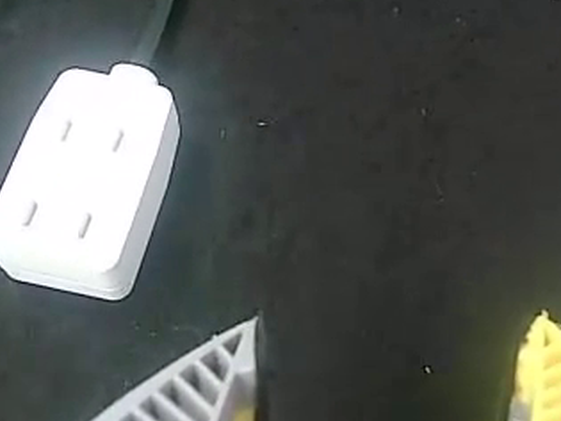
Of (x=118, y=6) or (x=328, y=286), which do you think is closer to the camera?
(x=328, y=286)

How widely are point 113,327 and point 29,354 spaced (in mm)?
19

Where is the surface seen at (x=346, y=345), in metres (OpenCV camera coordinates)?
(0.015, 0.031, 0.187)

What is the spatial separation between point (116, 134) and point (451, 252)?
0.275ft

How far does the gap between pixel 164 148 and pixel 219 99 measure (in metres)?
0.031

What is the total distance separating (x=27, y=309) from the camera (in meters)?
0.190

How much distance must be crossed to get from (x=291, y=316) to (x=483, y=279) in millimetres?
48

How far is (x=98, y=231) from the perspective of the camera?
0.175m

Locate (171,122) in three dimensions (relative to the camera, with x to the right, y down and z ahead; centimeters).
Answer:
(-2.6, -2.1, 19.4)

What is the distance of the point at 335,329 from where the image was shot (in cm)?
18.9

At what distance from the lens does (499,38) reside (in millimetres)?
223

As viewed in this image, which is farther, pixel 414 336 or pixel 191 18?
pixel 191 18

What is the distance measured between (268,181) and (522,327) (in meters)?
0.072

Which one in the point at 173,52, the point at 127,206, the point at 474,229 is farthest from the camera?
the point at 173,52

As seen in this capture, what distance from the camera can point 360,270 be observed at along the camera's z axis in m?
0.195

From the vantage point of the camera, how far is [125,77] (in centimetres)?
19.9

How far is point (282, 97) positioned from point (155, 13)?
4.2 centimetres

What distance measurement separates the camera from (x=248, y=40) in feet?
0.729

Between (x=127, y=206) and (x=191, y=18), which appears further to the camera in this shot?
(x=191, y=18)

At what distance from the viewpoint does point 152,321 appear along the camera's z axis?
189 mm

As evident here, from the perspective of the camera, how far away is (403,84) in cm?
21.7

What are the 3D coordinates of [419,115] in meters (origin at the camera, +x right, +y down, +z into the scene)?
(0.037, -0.025, 0.213)

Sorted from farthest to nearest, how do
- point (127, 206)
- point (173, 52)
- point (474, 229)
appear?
point (173, 52)
point (474, 229)
point (127, 206)
